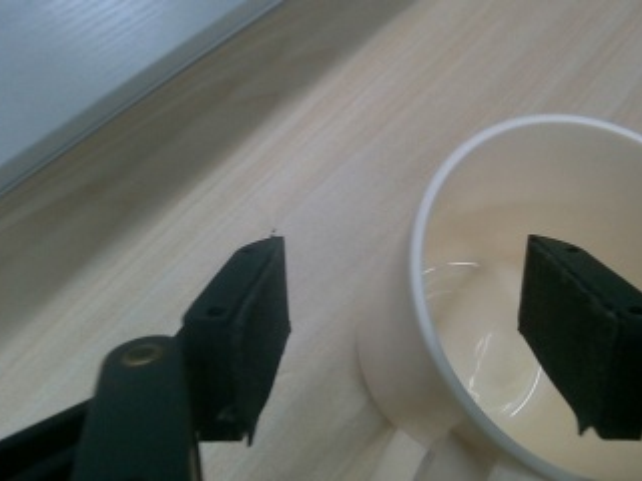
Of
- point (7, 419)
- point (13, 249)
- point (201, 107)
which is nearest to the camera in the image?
point (7, 419)

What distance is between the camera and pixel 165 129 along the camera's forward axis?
0.202 metres

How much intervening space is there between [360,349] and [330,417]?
2.7 cm

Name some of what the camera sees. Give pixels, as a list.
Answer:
- cup (638,189)

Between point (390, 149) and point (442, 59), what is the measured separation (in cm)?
6.7

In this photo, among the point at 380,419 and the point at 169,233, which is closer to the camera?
the point at 380,419

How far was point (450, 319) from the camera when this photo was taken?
0.173 meters

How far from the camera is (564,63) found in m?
0.232

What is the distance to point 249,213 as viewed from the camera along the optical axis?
0.622 feet

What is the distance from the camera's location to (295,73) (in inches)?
8.59

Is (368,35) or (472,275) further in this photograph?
(368,35)

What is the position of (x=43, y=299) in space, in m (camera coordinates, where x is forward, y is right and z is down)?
(0.173, -0.103, 0.022)

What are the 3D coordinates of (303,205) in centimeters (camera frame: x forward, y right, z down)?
(19.2, -0.7, -1.5)

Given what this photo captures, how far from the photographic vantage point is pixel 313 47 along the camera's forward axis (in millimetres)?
225

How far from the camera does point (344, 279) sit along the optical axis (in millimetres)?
180

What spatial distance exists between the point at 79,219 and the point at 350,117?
125mm

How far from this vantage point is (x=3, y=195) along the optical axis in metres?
0.184
